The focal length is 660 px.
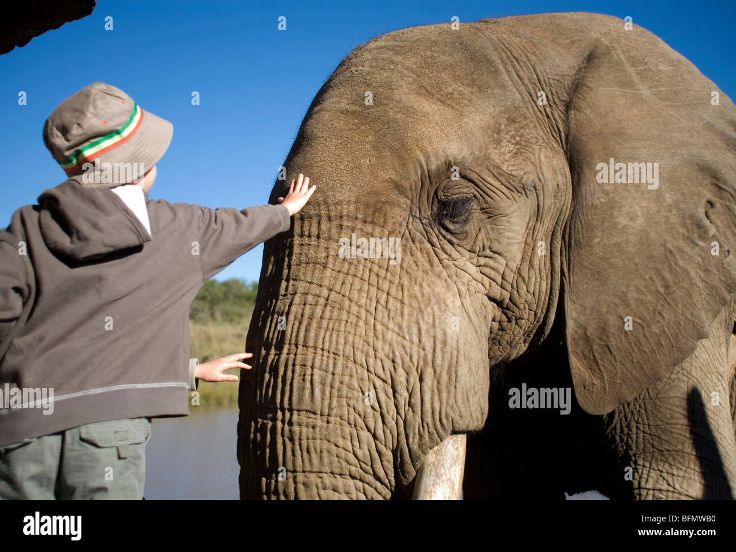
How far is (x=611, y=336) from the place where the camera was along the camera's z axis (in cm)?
364

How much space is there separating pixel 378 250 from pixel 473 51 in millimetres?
1408

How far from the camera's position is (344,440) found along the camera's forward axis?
3018mm

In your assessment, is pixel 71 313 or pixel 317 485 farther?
pixel 317 485

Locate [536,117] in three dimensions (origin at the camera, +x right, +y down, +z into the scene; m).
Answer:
(0.95, -0.90, 3.74)

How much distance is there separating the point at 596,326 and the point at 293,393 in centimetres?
173

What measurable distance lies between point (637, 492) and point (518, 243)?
67.3 inches

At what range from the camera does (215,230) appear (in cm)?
246

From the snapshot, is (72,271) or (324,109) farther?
(324,109)

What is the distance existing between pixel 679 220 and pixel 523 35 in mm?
1444

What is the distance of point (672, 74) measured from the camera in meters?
3.82

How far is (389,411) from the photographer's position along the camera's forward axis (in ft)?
10.3

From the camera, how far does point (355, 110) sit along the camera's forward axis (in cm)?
348

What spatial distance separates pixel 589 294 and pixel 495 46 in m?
1.55

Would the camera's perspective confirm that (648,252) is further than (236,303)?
No

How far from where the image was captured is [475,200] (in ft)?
11.4

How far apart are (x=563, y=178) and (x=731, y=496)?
7.12ft

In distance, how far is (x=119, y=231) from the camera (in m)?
2.18

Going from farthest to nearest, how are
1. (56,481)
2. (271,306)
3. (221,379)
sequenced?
1. (271,306)
2. (221,379)
3. (56,481)

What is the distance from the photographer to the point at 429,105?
3490 millimetres

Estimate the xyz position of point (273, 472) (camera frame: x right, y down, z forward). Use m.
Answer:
(-0.43, 0.90, 3.01)

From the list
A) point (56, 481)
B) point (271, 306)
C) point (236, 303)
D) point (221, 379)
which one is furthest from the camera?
point (236, 303)

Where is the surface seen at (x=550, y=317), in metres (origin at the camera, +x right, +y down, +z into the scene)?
(1.04, 0.24, 3.76)
